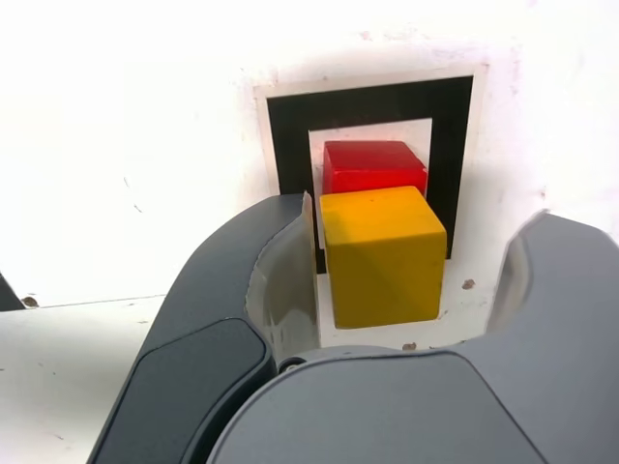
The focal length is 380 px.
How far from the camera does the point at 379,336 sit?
260 millimetres

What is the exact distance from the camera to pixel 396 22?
16.2 cm

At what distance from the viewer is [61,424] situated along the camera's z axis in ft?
0.978

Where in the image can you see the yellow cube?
(383, 257)

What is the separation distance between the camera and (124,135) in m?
0.182

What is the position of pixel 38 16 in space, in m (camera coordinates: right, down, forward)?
(-0.111, -0.089, 0.155)

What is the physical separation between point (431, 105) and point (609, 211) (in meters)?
0.131

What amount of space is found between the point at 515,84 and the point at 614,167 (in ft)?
0.264

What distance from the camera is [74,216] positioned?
203 millimetres

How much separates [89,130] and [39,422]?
254 mm

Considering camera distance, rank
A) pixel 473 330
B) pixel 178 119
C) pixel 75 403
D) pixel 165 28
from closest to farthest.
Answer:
1. pixel 165 28
2. pixel 178 119
3. pixel 473 330
4. pixel 75 403

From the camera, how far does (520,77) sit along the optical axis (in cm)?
17.7

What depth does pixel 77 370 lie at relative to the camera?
0.267 m

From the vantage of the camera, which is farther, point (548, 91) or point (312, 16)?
point (548, 91)

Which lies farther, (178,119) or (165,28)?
(178,119)

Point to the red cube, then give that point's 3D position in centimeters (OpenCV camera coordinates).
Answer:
(373, 165), at (2.9, -2.9, 16.2)

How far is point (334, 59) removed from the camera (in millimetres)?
169

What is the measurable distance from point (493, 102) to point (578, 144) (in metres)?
0.056

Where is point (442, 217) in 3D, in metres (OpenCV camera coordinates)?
(0.078, -0.009, 0.215)
